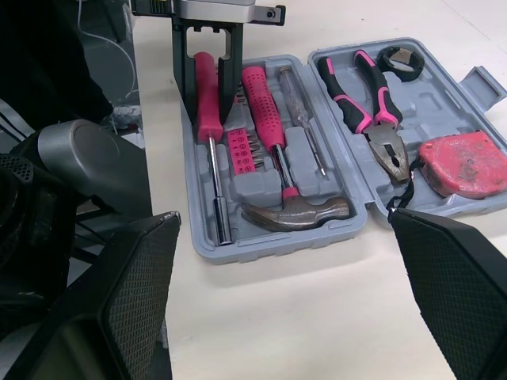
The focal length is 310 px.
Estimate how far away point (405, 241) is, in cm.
9.2
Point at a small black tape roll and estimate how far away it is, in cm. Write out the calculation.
Position in the image: (391, 55)
Edge pixels: (379, 52), (420, 72)
Apparent size = sqrt((420 - 379)**2 + (72 - 52)**2) = 46 px
Physical size ~ 4.5 cm
Distance = focal length * physical size / apparent size = 310 * 4.5 / 46 = 30.3 cm
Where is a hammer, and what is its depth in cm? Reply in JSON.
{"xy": [298, 215], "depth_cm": 21.5}
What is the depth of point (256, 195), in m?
0.228
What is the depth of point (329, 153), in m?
0.248
